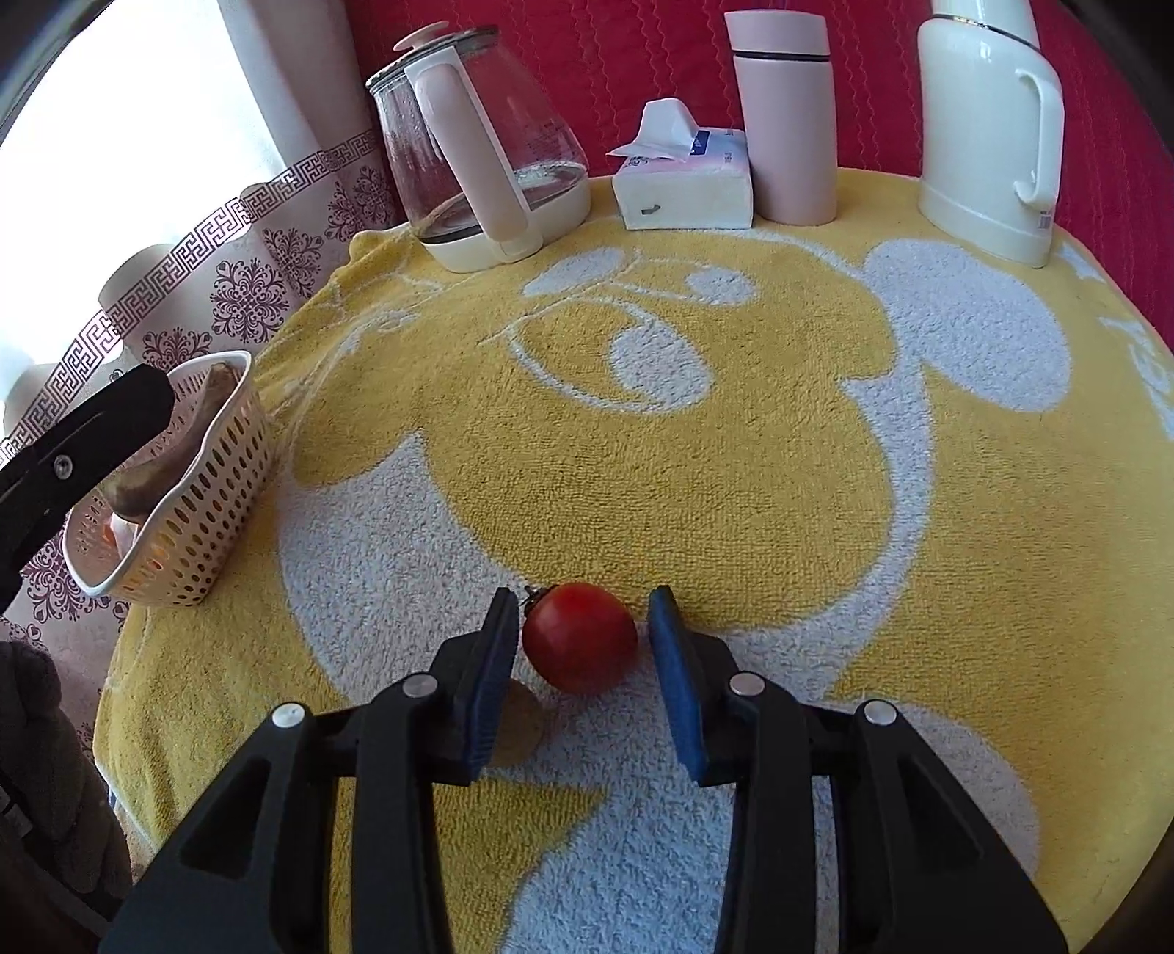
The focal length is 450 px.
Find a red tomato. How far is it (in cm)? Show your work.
Location: (577, 634)
Edges: (533, 664), (628, 612)
Size in pixels = √((628 - 533)² + (664 - 612)²) = 108 px
Physical size ≈ 2.7 cm
Depth = focal length · physical size / size in pixels = 450 · 2.7 / 108 = 11.2 cm
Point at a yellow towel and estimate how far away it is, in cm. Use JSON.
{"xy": [890, 455], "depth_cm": 13.1}
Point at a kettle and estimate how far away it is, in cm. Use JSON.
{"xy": [486, 166], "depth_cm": 20.5}
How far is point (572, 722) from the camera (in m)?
0.112
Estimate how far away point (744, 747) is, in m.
0.065
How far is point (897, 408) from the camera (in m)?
0.140
